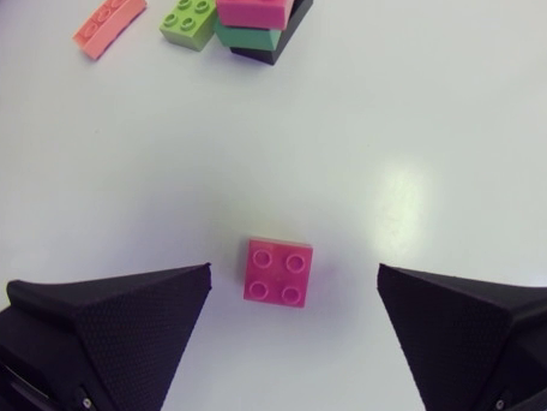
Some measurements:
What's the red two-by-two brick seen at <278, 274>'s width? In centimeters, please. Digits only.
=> 3.1
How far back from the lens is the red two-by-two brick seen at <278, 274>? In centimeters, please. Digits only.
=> 12.8
